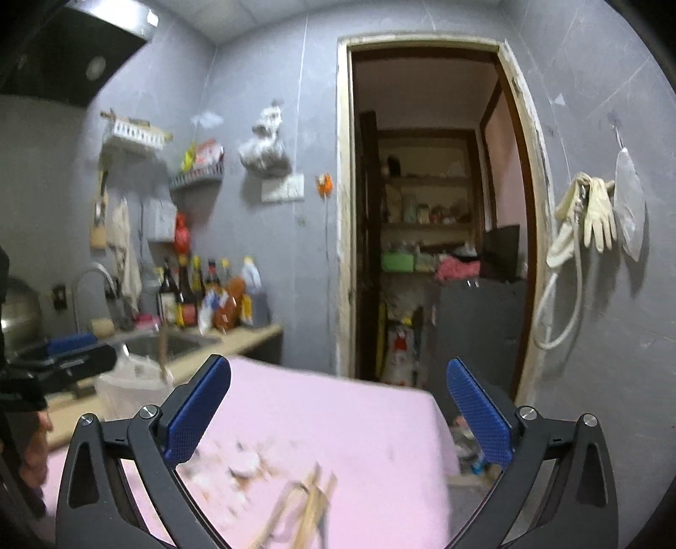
the table seen at column 338, row 405 observed depth = 17 inches
the spot at pixel column 113, row 290 observed depth = 27 inches
the spot at pixel column 497, row 313 observed depth = 41 inches
